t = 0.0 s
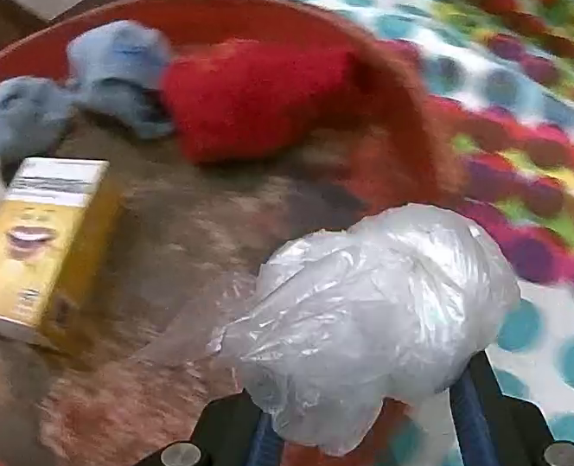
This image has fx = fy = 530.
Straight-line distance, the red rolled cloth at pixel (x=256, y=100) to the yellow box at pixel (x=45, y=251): 5 inches.
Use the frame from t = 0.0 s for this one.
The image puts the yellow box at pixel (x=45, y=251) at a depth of 9 inches.
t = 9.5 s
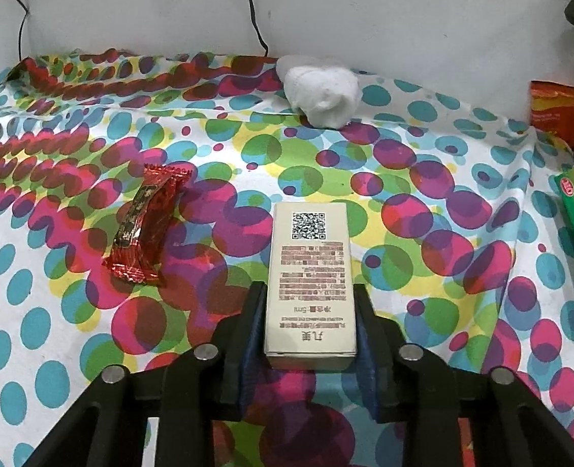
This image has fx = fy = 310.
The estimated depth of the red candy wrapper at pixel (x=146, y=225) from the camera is 5 inches.
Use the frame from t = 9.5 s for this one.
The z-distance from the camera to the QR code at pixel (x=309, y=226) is 5 inches.
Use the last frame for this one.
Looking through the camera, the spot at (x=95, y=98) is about 10 inches away.
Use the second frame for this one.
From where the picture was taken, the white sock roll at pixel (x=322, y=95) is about 7 inches away.
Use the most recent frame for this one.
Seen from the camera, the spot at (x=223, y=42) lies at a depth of 10 inches.
